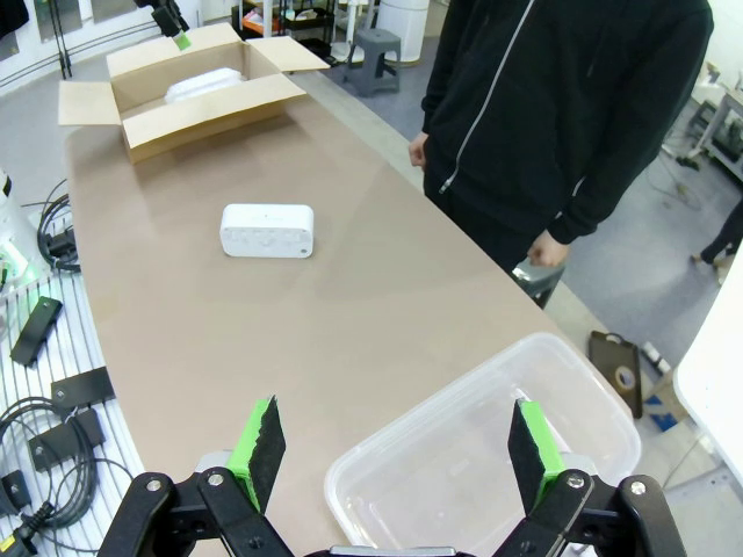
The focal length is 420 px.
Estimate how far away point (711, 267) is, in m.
2.23
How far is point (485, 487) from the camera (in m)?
0.46
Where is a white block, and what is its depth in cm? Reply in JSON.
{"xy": [266, 231], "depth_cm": 58.1}
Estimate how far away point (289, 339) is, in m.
0.55
